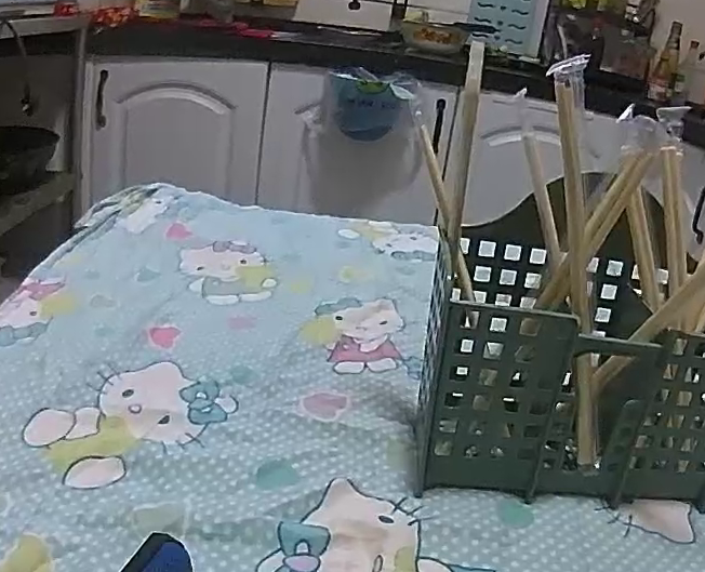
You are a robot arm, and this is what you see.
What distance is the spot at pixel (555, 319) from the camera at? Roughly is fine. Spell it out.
Twenty-nine centimetres
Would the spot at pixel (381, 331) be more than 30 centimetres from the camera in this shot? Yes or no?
Yes
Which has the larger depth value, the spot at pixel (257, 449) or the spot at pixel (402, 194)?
The spot at pixel (402, 194)
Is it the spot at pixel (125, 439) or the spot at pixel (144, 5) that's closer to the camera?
The spot at pixel (125, 439)
